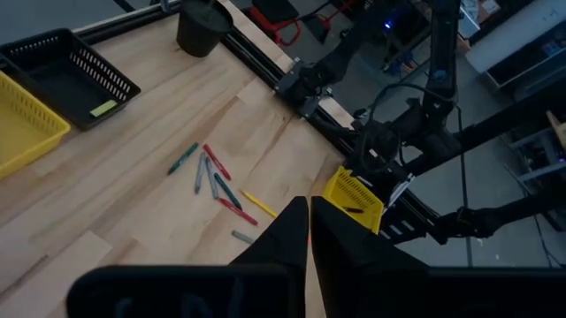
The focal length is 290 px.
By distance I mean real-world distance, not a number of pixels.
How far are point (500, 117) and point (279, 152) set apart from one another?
485 mm

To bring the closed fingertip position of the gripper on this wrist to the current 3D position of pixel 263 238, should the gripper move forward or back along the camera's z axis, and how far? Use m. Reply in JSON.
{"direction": "back", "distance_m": 0.038}

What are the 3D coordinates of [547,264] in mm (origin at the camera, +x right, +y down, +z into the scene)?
(3377, 1322, 3643)

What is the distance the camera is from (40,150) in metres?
0.380

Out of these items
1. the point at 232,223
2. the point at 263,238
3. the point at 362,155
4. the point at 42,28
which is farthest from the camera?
the point at 42,28

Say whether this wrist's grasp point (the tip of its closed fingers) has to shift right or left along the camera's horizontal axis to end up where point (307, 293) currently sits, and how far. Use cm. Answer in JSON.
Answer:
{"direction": "right", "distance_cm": 3.3}

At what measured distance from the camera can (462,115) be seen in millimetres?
4366

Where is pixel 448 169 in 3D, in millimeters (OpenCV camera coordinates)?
(1934, 88, 3357)

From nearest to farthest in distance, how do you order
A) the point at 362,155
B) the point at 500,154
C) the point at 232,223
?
the point at 232,223
the point at 362,155
the point at 500,154

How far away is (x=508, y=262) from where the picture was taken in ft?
9.977

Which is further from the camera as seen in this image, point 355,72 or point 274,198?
point 355,72

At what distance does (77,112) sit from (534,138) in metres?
6.201

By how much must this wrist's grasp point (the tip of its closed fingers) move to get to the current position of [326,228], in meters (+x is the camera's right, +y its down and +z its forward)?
(0.001, -0.001, -0.032)

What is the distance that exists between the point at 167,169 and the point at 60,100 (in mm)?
195

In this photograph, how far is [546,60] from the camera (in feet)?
15.136

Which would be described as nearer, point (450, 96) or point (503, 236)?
point (450, 96)

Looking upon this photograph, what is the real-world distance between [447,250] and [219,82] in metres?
2.582

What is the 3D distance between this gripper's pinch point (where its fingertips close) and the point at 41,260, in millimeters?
411

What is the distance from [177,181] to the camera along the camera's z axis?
50.5 cm

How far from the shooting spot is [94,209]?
41.1 cm

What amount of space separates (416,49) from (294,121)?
3327mm

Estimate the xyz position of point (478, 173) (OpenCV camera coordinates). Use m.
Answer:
(2.559, 0.157, 3.760)

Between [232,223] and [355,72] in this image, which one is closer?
[232,223]

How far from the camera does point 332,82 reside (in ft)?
2.301

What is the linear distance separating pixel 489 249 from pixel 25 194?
367.0cm

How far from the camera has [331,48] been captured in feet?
9.663

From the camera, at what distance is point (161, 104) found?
0.560 m
